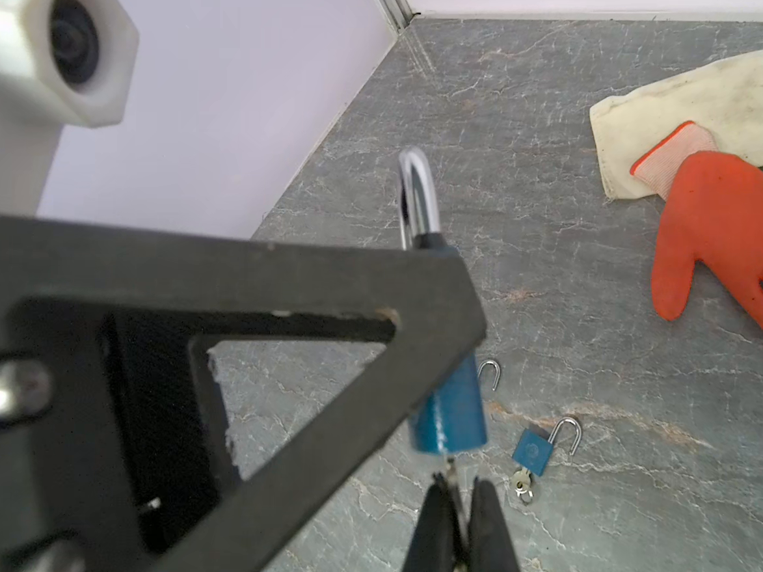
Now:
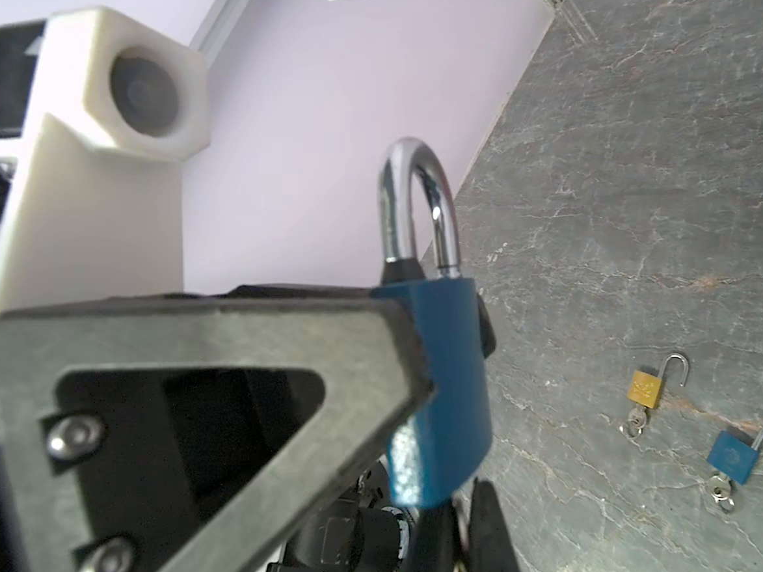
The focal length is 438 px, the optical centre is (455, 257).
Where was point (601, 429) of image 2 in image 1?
hidden
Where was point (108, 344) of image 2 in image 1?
moved
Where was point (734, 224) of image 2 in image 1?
[540, 245]
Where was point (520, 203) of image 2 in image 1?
[350, 211]
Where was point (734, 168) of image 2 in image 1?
[542, 198]
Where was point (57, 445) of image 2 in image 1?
moved
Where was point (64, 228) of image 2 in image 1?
moved
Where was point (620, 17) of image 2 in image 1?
[456, 54]
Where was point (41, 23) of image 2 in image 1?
moved
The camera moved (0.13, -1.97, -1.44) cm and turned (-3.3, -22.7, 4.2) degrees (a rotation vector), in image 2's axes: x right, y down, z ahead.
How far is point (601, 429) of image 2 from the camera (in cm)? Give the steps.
Same point in image 1: hidden, so can't triangulate
Depth by eye ≈ 39.1 cm
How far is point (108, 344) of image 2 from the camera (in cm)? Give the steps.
Same point in image 1: it moved, so can't triangulate
Depth by eye ≈ 7.7 cm
